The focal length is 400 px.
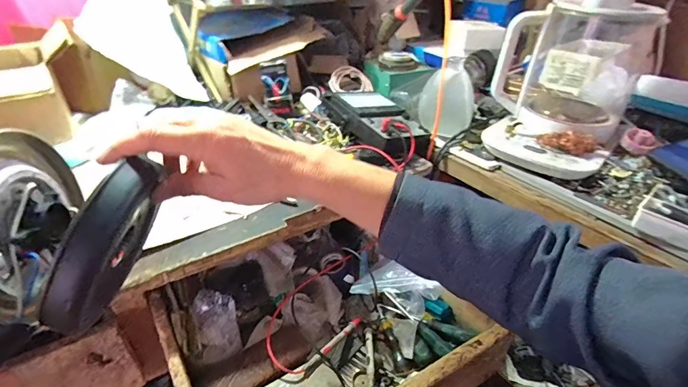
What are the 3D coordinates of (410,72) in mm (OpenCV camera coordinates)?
(130, -240, 797)

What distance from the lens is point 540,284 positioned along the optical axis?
1.075 feet

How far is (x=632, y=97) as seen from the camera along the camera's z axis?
0.65 metres

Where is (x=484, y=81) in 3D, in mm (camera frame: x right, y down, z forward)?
(275, -219, 794)

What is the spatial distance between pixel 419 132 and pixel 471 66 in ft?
0.67

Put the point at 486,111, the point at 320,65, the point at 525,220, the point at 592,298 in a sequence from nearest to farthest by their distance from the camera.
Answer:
the point at 592,298 → the point at 525,220 → the point at 486,111 → the point at 320,65

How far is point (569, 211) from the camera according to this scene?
53.4 centimetres

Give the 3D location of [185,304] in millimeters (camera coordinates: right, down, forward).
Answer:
(-227, 158, 566)

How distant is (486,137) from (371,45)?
1.282ft

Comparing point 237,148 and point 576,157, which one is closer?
point 237,148

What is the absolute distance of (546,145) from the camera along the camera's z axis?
602mm

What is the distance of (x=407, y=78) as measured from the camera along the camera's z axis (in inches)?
31.39

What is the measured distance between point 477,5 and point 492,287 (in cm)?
91.0

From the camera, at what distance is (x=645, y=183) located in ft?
1.75

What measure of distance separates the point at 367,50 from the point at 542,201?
0.53 meters

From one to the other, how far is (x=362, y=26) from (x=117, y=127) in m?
0.57

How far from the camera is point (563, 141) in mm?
591

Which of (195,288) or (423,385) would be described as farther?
(195,288)

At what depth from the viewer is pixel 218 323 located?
53.9cm

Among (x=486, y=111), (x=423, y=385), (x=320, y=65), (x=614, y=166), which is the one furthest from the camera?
(x=320, y=65)

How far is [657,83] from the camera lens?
2.332ft

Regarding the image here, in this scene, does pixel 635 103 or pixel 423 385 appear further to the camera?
pixel 635 103

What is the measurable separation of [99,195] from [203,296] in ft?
1.04
